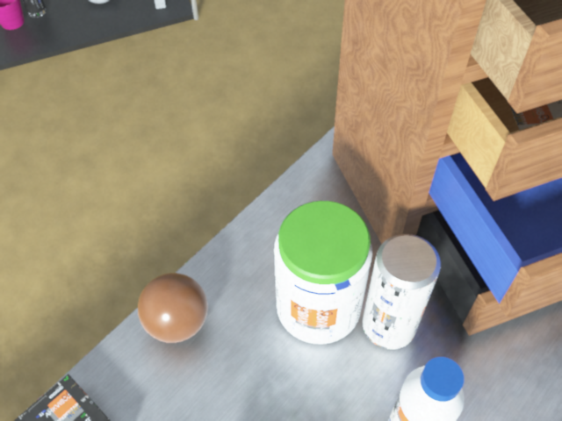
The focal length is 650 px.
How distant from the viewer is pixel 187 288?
607mm

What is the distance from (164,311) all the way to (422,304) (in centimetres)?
23.1

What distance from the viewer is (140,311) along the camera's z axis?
0.61 m

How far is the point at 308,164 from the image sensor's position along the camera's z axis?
0.77 m

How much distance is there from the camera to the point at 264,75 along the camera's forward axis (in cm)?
172.1

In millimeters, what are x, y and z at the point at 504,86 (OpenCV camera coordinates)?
(153, -85, 444)

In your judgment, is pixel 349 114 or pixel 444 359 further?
pixel 349 114

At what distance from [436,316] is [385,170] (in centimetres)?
15.8

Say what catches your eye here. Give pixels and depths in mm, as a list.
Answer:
- can (399, 289): 531 mm
- bottle (431, 393): 474 mm
- jar (321, 270): 532 mm
- ball (172, 307): 594 mm

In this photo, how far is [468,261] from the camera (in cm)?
66.6

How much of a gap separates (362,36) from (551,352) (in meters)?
0.35

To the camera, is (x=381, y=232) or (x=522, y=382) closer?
(x=522, y=382)

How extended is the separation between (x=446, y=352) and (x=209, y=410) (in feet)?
0.77

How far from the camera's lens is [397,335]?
23.74 inches

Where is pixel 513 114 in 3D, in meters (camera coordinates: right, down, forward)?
(0.196, -0.081, 0.548)

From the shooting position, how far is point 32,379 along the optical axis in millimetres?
1259

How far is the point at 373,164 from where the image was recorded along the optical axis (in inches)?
25.64
